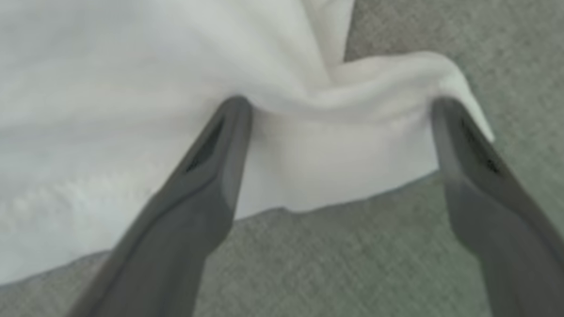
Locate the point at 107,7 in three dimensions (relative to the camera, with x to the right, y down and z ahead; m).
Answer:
(-0.032, -0.027, 0.084)

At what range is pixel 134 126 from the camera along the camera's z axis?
0.317ft

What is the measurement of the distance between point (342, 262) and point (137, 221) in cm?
4.7

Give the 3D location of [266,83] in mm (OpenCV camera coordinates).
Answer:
(-3, -15, 89)

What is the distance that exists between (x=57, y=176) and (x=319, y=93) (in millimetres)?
56

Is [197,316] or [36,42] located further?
[197,316]

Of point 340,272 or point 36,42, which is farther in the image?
point 340,272

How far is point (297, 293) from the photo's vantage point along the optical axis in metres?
0.11

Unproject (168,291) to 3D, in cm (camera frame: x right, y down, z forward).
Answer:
(-1.7, 1.9, 7.4)

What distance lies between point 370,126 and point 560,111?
4.4cm

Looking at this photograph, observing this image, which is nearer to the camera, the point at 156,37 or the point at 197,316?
the point at 156,37

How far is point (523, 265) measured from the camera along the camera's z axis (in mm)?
66

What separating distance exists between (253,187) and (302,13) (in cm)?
3.9

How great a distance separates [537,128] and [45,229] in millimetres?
108

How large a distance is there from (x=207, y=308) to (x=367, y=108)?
0.186 feet

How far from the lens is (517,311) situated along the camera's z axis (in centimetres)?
6.5

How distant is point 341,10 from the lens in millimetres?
89

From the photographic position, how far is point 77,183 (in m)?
0.10

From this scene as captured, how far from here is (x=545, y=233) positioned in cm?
6.8

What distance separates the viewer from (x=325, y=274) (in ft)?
0.35

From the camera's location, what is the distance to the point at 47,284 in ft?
0.36
